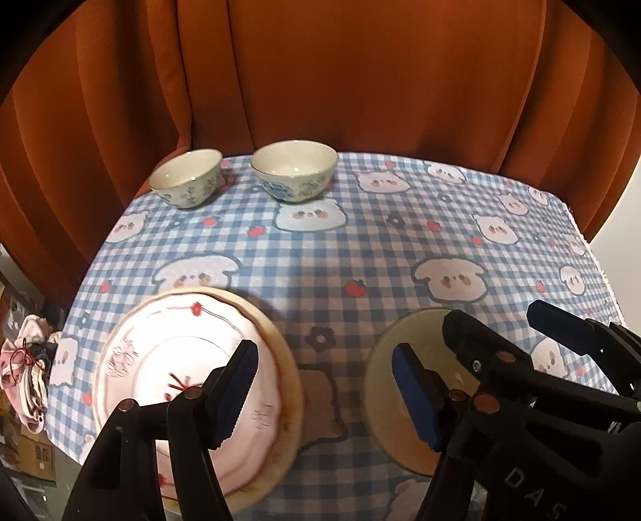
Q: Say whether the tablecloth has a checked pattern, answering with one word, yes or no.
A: Yes
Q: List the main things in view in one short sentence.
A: Two bowls, some plates, a patterned tablecloth, a curtain, and black robot grippers are in view.
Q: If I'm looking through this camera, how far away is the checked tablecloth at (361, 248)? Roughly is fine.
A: around 0.31 m
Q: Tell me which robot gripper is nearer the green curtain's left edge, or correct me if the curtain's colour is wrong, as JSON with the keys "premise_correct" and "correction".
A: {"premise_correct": false, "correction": "The curtain is orange-brown, not green."}
